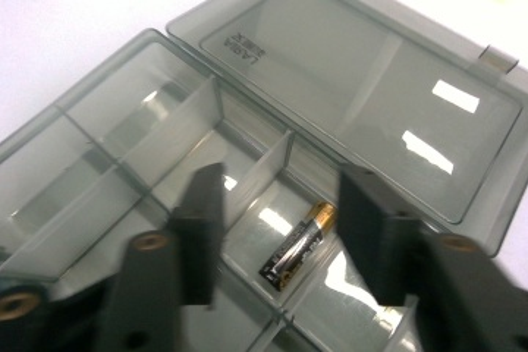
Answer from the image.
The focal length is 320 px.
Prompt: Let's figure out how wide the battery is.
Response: approximately 0.013 m

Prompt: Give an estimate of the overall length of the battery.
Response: approximately 0.049 m

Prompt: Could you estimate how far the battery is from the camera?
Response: approximately 0.156 m

